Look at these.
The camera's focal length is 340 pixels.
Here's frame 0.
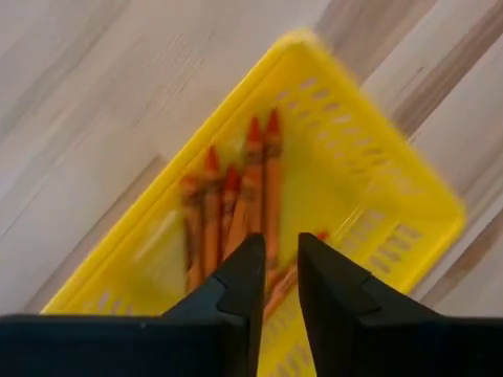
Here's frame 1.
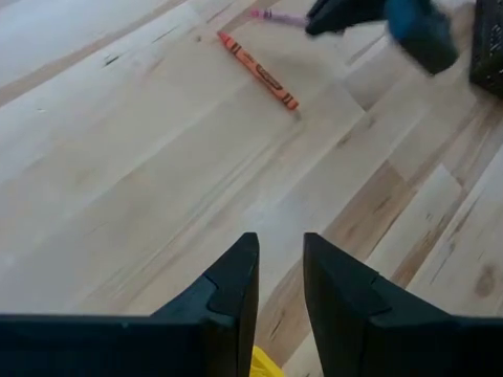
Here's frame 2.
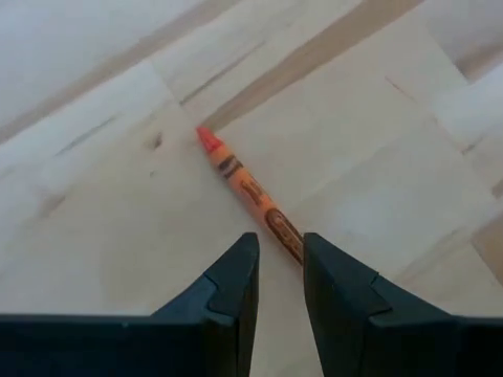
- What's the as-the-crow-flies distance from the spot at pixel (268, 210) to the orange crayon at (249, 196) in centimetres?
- Roughly 0.9 cm
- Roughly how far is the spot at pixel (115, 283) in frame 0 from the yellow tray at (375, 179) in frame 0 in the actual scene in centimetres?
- Roughly 14.1 cm
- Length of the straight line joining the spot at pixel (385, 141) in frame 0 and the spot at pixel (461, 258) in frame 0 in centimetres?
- Roughly 14.1 cm
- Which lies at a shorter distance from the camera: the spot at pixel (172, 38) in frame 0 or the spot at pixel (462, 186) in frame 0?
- The spot at pixel (172, 38) in frame 0
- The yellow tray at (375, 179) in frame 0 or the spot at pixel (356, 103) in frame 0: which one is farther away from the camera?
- The yellow tray at (375, 179) in frame 0
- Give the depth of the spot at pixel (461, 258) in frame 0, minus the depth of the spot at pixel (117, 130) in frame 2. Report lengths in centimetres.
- 8.6 cm
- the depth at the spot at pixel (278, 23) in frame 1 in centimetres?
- Roughly 31.6 cm
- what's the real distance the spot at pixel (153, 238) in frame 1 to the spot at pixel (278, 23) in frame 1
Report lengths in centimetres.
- Roughly 22.5 cm
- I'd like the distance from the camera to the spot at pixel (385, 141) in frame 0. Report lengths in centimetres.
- Roughly 13.6 cm
